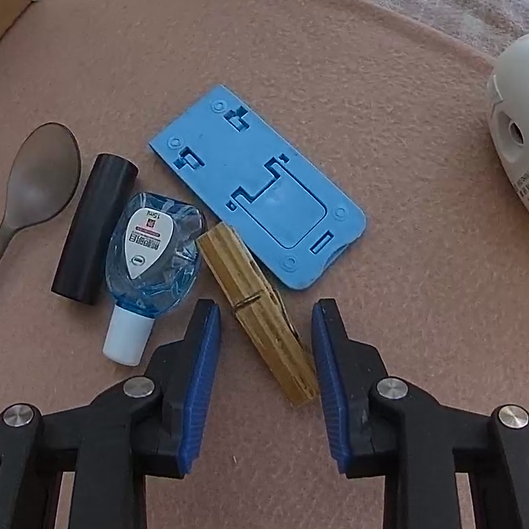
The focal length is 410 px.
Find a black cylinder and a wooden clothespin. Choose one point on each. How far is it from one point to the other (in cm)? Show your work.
Black cylinder: at (107, 190), depth ~ 13.0 cm
Wooden clothespin: at (256, 306), depth ~ 11.5 cm
Difference in the image plane ~ 6.1 cm
Depth difference = 13.0 - 11.5 = 1.5 cm
Total distance = sqrt(difference in the image plane**2 + depth difference**2) = sqrt(6.1**2 + 1.5**2) = 6.3 cm
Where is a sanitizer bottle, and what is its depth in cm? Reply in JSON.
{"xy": [151, 258], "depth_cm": 11.9}
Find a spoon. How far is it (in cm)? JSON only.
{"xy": [46, 169], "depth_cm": 14.0}
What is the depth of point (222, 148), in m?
0.142
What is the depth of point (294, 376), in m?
0.111
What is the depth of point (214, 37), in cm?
17.0
